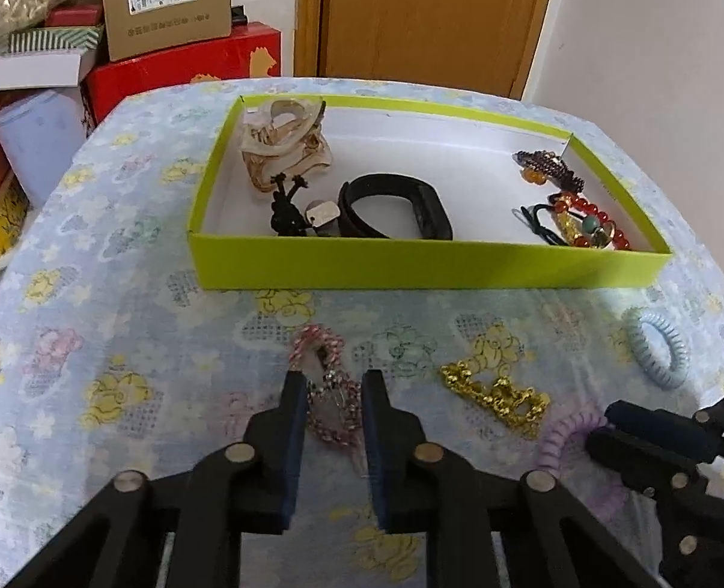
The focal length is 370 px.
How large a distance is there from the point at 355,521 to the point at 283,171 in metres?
0.162

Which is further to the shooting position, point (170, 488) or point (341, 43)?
point (341, 43)

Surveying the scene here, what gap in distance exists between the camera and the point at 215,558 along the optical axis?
0.048 metres

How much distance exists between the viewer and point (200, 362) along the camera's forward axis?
134 millimetres

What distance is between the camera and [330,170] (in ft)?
0.734

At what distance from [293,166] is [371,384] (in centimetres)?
12.5

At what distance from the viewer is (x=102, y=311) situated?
0.459 ft

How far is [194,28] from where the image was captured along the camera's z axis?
0.505m

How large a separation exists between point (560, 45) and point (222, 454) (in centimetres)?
156.2

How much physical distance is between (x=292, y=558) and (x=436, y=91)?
16.25 inches

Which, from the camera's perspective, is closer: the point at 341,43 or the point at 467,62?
the point at 341,43

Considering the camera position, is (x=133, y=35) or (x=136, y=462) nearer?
(x=136, y=462)

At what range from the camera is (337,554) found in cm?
9.8

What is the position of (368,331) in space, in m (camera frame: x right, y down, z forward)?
(0.003, 0.016, 0.154)

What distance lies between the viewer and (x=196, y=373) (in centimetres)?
13.1

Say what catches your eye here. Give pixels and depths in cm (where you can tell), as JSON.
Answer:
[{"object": "green tray", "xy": [428, 273], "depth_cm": 16.1}, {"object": "flowered tablecloth", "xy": [55, 294], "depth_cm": 14.0}, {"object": "pink bracelet", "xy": [328, 384]}]

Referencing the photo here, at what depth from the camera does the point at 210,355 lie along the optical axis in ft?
0.448

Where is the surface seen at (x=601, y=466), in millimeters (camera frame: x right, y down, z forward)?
(105, 74, 123)
